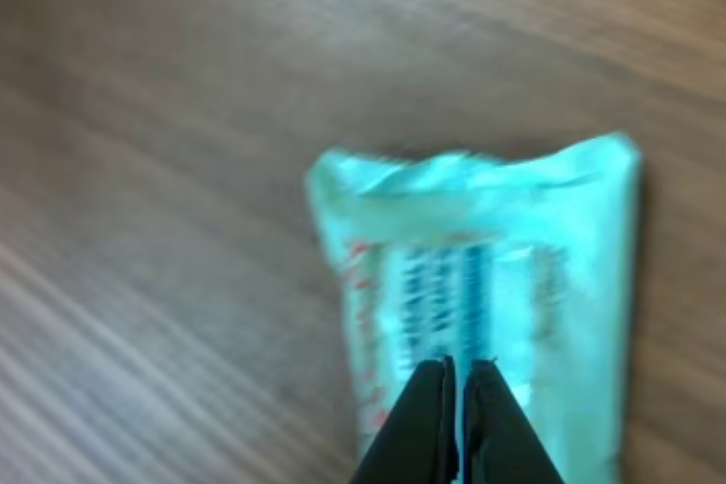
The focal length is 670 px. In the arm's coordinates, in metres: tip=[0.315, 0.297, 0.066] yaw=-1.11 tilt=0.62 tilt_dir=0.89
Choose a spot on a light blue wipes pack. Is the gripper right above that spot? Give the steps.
Light blue wipes pack: at (478, 243)
Spot straight below the gripper: (542, 325)
Offset right in the picture ~ -0.016 m
Offset up in the picture ~ 0.020 m
Picture right, in the arm's axes = (cos(yaw), sin(yaw)) = (cos(-1.11), sin(-1.11)) = (0.445, -0.896)
Picture up, in the arm's axes = (-sin(yaw), cos(yaw)) = (0.896, 0.445)
Move = offset right * picture right + offset up * picture up = -0.016 * (0.445, -0.896) + 0.020 * (0.896, 0.445) = (0.011, 0.023) m
Goal = tip + move = (0.315, 0.297) + (0.011, 0.023) = (0.326, 0.320) m
Length of the move = sqrt(0.011**2 + 0.023**2) = 0.025 m
Lined up (within 0.02 m)? 0.025 >= 0.02, so no
